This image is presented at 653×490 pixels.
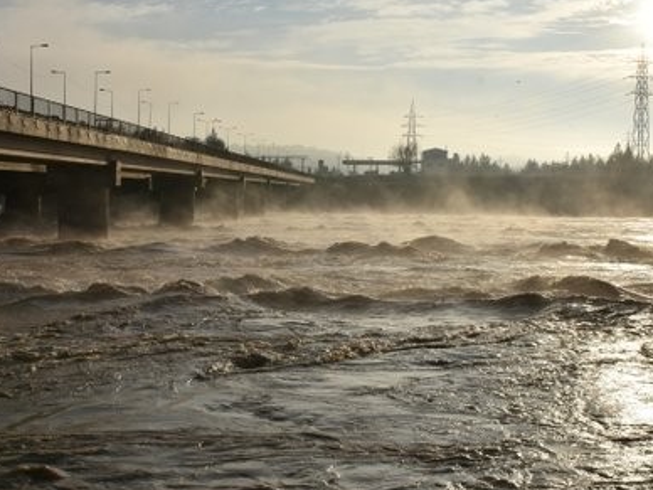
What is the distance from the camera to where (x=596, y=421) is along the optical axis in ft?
41.5

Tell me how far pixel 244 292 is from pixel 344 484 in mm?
20646

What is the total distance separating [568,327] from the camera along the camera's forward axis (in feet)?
73.5

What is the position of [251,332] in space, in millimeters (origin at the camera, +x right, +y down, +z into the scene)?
(-1628, 1906, 21398)

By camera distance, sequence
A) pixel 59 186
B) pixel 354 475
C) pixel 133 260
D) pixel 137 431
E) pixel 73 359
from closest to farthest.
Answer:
pixel 354 475
pixel 137 431
pixel 73 359
pixel 133 260
pixel 59 186

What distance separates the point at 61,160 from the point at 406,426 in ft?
157

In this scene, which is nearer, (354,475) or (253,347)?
(354,475)

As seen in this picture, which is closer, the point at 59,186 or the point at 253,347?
the point at 253,347

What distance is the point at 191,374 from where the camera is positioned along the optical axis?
1606 cm

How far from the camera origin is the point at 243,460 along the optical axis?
35.2 feet

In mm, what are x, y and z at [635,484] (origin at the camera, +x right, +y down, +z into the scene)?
(3107, 2403, 9802)

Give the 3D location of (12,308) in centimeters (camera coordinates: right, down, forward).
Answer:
(-821, 167, 2586)

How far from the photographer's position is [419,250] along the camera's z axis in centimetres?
5138

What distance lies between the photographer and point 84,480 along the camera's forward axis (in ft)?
32.7

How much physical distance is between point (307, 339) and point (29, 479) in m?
10.8

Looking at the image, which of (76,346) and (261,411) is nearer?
(261,411)

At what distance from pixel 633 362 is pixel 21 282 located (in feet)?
74.2

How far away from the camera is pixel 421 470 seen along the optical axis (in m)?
10.3

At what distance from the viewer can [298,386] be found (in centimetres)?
1512

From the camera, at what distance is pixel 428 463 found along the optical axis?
10.5 metres

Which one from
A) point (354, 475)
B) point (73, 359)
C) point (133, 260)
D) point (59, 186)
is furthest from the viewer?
point (59, 186)

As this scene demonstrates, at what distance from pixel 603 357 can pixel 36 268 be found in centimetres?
2815

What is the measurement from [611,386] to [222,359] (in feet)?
22.1
